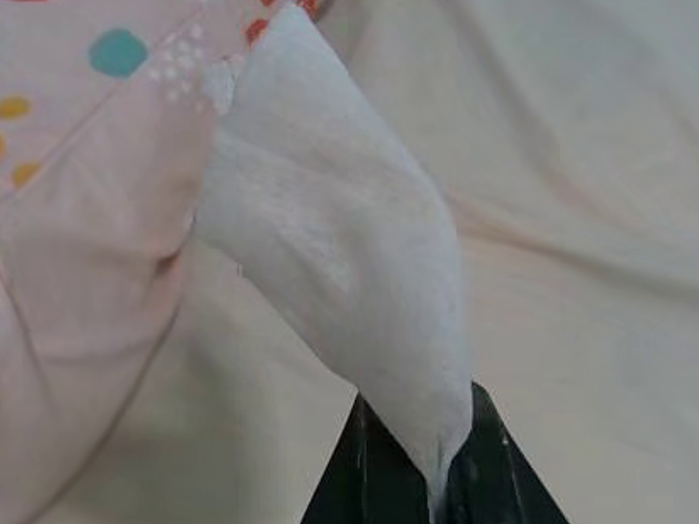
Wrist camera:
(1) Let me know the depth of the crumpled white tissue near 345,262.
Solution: Roughly 7.9 cm.
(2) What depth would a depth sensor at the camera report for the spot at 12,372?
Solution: The depth is 25.4 cm.
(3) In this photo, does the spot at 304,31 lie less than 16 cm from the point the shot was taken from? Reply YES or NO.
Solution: YES
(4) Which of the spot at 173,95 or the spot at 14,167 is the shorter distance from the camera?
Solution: the spot at 14,167
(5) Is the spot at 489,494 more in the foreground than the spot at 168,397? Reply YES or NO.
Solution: YES
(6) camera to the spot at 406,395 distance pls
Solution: The camera is 7.6 cm from the spot at 406,395.
